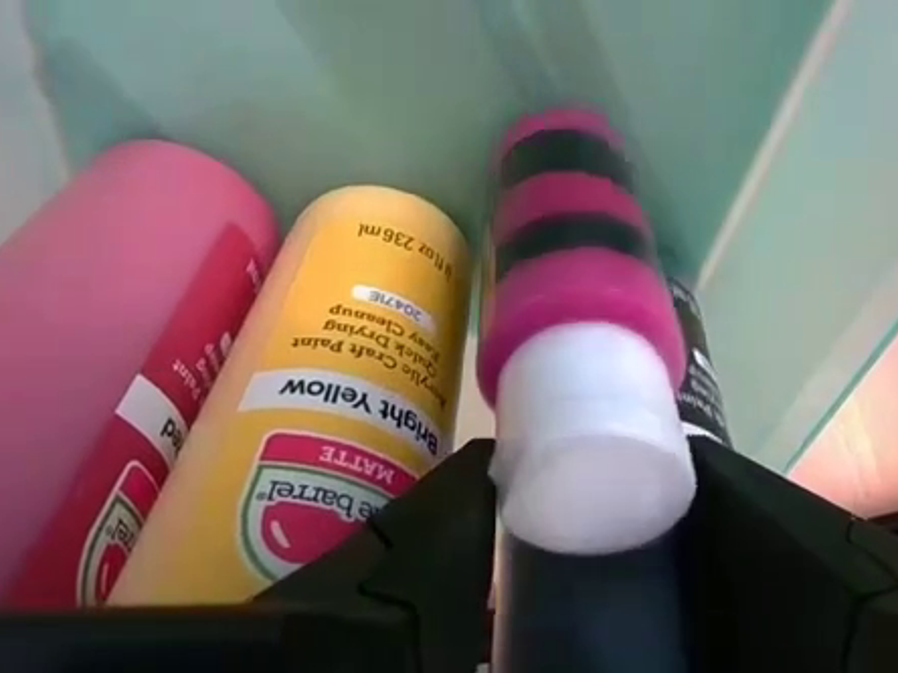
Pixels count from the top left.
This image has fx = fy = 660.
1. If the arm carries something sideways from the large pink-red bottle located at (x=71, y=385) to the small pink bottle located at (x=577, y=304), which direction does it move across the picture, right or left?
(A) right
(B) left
(A) right
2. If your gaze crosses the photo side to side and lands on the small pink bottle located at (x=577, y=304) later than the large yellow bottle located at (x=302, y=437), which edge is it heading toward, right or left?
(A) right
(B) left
(A) right
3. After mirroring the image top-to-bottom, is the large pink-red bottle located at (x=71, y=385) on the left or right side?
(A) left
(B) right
(A) left
